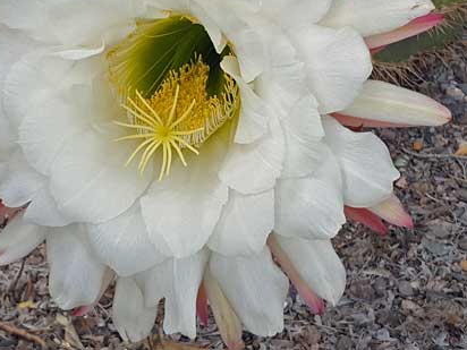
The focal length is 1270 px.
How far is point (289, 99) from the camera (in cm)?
48.3
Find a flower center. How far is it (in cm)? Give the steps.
Location: (171, 90)
Edges: (168, 173), (169, 17)
Span in the image = √((169 - 168)² + (173 - 17)²) = 156 px
Real span ≈ 6.9 cm
Depth = focal length · real span / span in the image = 1270 · 6.9 / 156 = 56.2 cm
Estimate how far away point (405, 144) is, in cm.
83.2
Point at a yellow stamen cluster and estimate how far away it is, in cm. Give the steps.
Location: (178, 116)
Edges: (126, 163), (228, 77)
Span in the image = √((228 - 126)² + (163 - 77)²) = 133 px
Real span ≈ 5.8 cm
Depth = focal length · real span / span in the image = 1270 · 5.8 / 133 = 55.4 cm
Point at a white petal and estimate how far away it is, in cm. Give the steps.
Location: (397, 105)
Edges: (355, 99), (450, 114)
Span in the image = √((450 - 355)² + (114 - 99)²) = 96 px
Real span ≈ 3.8 cm
Depth = focal length · real span / span in the image = 1270 · 3.8 / 96 = 50.3 cm
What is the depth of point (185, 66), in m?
0.568
